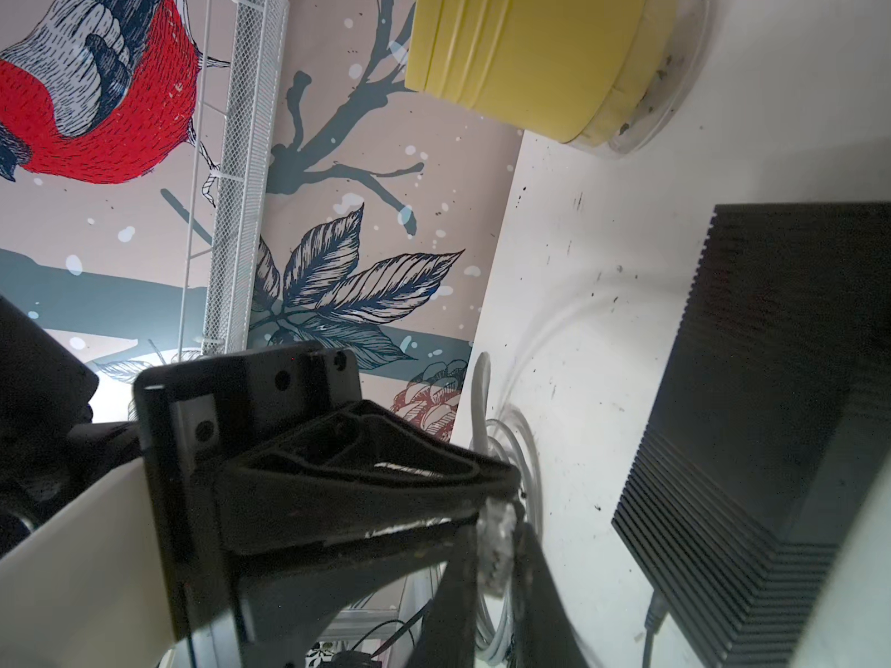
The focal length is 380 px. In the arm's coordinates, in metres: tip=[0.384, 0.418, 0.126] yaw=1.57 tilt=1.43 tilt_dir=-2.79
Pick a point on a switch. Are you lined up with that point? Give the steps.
Switch: at (801, 405)
Where the gripper would land if it went straight down: (736, 568)
Gap right in the picture ~ 0.043 m
Gap up in the picture ~ 0.031 m
Picture right, in the arm's axes = (cos(yaw), sin(yaw)) = (cos(1.57), sin(1.57)) = (0.001, 1.000)
Picture up, in the arm's axes = (-sin(yaw), cos(yaw)) = (-1.000, 0.001)
Move = gap right * picture right + gap up * picture up = 0.043 * (0.001, 1.000) + 0.031 * (-1.000, 0.001) = (-0.031, 0.043) m
Target = tip + move = (0.384, 0.418) + (-0.031, 0.043) = (0.353, 0.461) m
Length of the move = sqrt((-0.031)**2 + 0.043**2) = 0.053 m
Lined up (within 0.02 m)? 0.053 >= 0.02, so no
